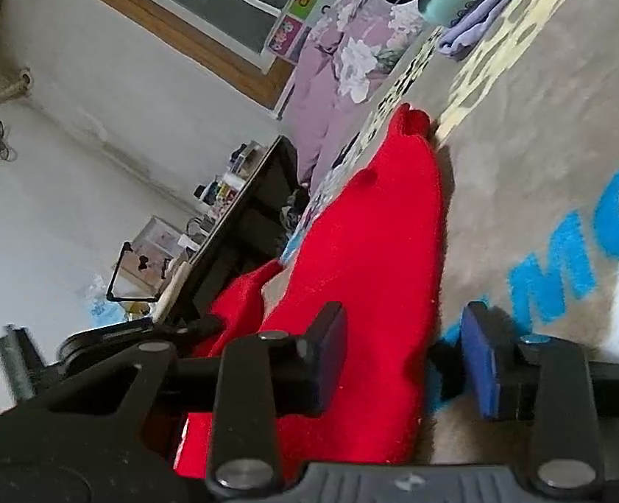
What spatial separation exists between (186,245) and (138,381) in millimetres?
2137

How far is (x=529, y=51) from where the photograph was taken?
0.258 metres

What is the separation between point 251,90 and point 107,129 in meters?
0.841

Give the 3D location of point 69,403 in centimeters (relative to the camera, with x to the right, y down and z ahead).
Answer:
(-3.7, 2.4, 7.7)

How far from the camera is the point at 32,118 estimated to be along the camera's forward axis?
8.038 feet

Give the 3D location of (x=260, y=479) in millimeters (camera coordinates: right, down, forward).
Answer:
(-6, 26, 60)

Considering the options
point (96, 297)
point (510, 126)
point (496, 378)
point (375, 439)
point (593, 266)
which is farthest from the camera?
point (96, 297)

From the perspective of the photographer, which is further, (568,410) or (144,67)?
(144,67)

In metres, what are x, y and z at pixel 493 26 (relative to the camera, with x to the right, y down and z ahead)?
(0.142, -0.176, 0.390)

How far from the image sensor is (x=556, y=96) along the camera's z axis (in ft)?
0.619

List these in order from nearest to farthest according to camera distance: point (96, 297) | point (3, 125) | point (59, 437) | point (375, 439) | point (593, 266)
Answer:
1. point (59, 437)
2. point (593, 266)
3. point (375, 439)
4. point (96, 297)
5. point (3, 125)

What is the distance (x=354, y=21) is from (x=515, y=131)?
57.37 inches

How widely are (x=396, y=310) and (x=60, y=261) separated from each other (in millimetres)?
2199

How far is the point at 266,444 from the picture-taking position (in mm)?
67

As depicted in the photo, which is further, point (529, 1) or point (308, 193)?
point (308, 193)

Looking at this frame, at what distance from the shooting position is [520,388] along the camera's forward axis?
0.082 m

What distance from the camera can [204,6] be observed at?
196.4 centimetres

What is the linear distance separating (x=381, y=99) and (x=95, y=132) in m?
1.884

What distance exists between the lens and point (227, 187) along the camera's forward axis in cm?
207.2

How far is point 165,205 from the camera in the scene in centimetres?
253.4

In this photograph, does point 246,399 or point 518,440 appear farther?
point 518,440

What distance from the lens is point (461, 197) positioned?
0.238m

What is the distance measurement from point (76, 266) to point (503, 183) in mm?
2200
